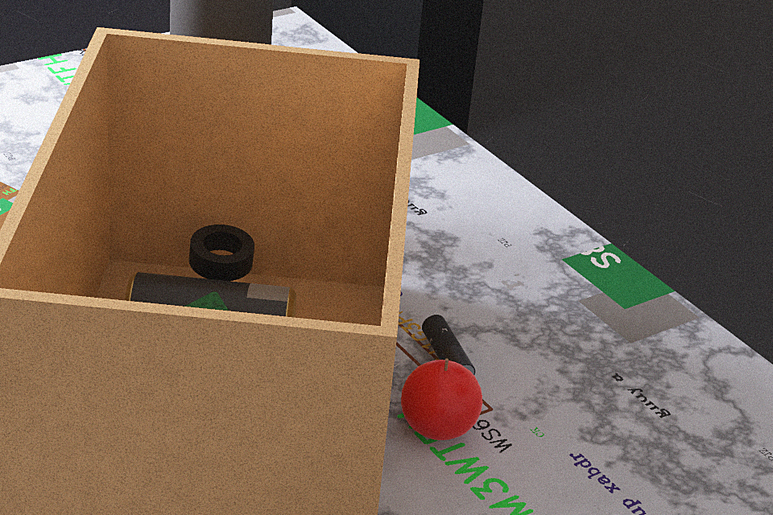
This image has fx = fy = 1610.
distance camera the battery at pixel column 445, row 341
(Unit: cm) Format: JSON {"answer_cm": 132}
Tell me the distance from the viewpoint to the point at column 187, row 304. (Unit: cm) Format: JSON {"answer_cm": 128}
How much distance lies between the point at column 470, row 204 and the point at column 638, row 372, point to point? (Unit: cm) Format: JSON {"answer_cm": 28}
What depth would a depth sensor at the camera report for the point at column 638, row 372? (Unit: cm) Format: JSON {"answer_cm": 134}
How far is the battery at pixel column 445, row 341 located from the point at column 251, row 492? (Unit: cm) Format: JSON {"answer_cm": 31}
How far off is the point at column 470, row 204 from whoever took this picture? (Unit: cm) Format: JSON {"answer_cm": 154}
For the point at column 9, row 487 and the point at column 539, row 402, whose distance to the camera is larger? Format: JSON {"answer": "point at column 539, row 402"}
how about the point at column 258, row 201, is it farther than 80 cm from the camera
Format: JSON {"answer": true}
